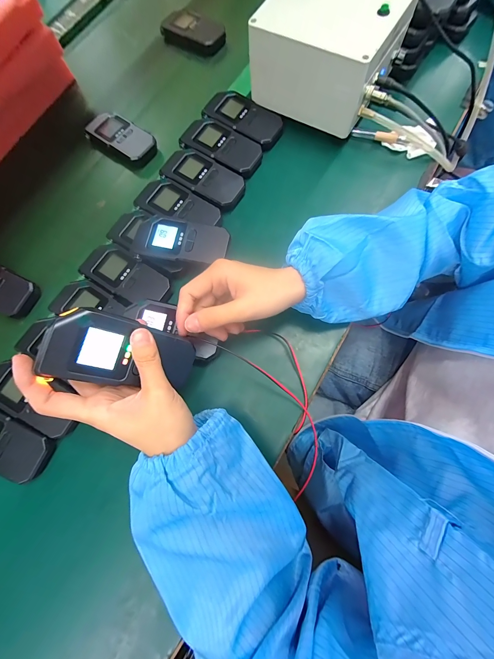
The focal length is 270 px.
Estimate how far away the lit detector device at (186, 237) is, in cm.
33.9
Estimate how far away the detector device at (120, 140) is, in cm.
42.9
